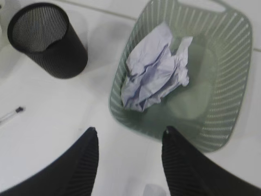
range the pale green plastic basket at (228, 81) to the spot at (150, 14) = 154 mm.
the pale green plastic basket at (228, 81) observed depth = 299 mm.
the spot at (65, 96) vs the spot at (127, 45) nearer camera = The spot at (127, 45).
